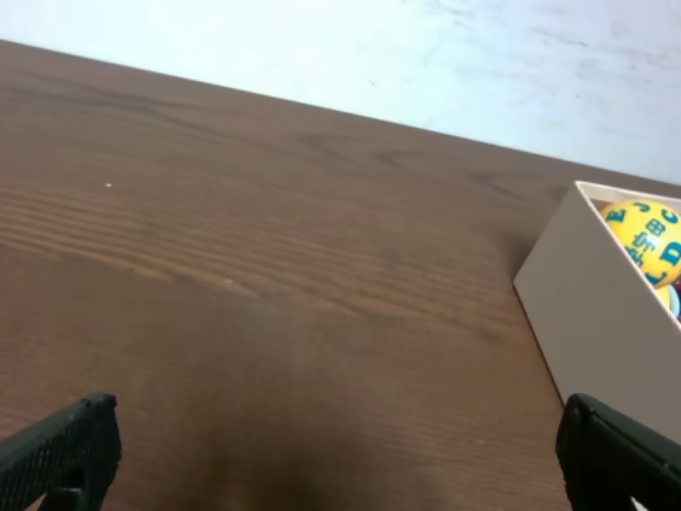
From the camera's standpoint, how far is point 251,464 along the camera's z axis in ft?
0.769

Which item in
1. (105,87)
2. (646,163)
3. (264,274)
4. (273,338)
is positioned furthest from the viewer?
(646,163)

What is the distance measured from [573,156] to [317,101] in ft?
1.135

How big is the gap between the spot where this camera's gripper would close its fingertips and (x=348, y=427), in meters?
0.177

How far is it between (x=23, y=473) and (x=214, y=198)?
348 mm

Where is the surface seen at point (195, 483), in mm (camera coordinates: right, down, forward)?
(-71, 111, 222)

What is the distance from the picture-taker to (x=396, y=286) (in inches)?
14.19

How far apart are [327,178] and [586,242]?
247mm

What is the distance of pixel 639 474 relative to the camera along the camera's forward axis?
0.071m

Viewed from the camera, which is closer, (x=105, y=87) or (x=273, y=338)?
(x=273, y=338)

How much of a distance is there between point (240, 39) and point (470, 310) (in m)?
0.418

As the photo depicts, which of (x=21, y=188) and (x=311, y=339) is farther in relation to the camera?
(x=21, y=188)

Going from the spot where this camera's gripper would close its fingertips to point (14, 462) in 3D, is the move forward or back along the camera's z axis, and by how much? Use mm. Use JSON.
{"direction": "back", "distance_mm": 30}

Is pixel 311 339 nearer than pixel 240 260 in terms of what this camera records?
Yes

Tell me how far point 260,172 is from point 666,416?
361 mm

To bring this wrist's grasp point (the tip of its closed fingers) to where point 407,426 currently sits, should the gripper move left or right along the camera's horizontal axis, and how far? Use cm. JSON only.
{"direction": "right", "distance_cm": 4.2}

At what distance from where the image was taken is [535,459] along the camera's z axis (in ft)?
0.886

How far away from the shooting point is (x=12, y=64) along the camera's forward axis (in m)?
0.517

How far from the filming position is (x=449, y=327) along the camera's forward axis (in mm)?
338

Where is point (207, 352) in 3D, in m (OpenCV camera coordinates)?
(-0.081, 0.059, 0.279)

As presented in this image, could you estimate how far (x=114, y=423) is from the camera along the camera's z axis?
96mm

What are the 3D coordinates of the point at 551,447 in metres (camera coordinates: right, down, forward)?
(0.126, 0.116, 0.277)

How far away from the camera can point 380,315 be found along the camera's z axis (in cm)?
33.3

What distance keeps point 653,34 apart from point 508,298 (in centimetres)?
37.7

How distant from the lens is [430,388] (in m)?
0.294

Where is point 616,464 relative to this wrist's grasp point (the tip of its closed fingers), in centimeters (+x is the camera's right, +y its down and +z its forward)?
(4.8, 0.1, -1.8)

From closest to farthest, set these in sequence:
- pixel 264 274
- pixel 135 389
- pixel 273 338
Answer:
pixel 135 389
pixel 273 338
pixel 264 274
